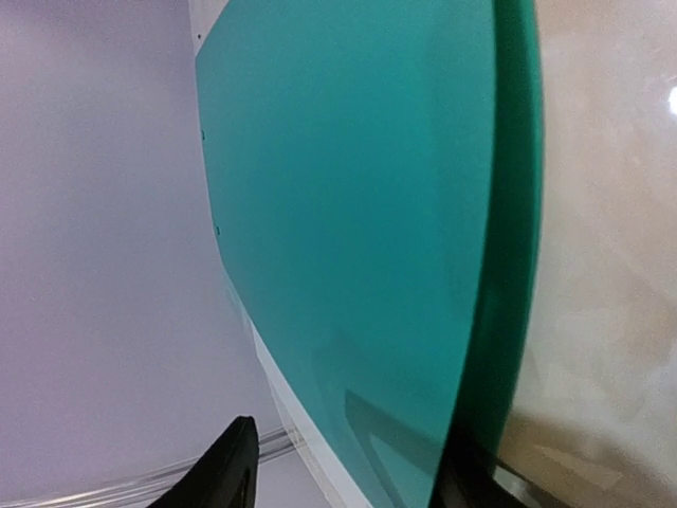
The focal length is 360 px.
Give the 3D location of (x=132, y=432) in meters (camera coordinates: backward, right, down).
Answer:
(-0.418, -0.294, 0.265)

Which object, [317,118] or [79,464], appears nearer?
[317,118]

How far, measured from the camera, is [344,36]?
0.082 m

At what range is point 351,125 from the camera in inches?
3.61

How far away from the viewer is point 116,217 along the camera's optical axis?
36.0 centimetres

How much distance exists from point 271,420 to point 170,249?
305 millimetres

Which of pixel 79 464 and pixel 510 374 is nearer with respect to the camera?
pixel 510 374

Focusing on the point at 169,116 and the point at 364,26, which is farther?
the point at 169,116

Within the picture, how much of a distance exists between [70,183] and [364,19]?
0.399 meters

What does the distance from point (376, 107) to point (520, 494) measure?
0.100m

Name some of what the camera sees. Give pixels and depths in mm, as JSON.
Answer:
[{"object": "folder", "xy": [349, 201], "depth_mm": 104}]

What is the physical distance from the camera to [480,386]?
0.072 m

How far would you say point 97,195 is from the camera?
344 mm

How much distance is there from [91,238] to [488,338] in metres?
0.424

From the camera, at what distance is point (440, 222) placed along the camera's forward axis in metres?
0.072

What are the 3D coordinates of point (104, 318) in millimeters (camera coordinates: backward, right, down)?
(-376, -285, 85)

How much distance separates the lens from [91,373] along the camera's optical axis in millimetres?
379

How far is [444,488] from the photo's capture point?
6.7 cm
